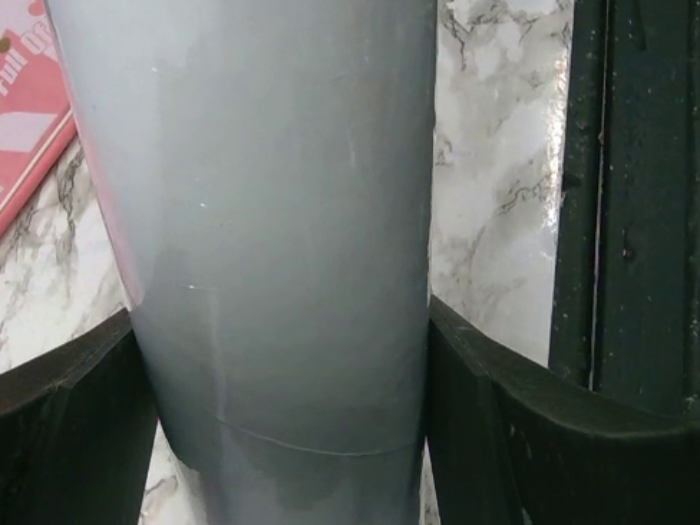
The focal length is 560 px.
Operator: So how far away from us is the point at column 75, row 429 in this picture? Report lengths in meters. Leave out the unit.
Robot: 0.087
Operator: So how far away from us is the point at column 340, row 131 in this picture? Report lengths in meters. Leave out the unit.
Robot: 0.078
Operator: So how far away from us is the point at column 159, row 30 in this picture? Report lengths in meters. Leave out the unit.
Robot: 0.068
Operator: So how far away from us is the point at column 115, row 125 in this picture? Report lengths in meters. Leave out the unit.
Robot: 0.077
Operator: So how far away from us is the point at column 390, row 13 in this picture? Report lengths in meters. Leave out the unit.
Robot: 0.075
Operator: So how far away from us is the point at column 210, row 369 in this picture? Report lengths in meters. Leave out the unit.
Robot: 0.095
